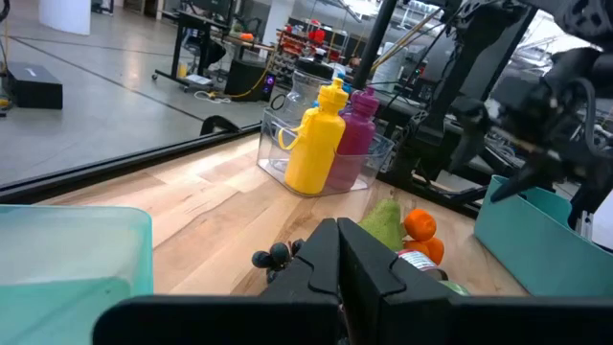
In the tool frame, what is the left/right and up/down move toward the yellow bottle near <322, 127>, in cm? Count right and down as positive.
(0.9, 4.2)
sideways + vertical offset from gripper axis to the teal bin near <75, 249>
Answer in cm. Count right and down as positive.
(-19.9, 8.5)
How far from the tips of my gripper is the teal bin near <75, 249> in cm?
24.4
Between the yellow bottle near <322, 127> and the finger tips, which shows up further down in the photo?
the finger tips
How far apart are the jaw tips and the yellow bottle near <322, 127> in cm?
39.2
